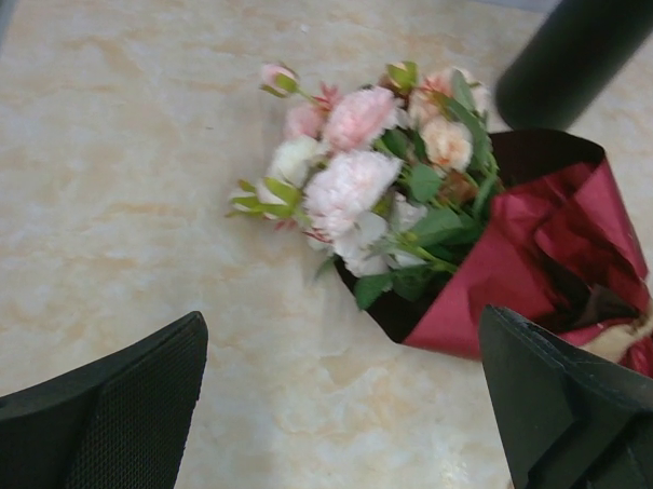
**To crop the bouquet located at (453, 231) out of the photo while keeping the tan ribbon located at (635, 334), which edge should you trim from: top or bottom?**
Top.

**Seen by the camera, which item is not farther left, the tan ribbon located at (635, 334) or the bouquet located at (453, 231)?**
The tan ribbon.

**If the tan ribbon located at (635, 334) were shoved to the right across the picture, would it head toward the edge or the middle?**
The edge.

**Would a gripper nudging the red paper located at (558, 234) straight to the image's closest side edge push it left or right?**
Right.

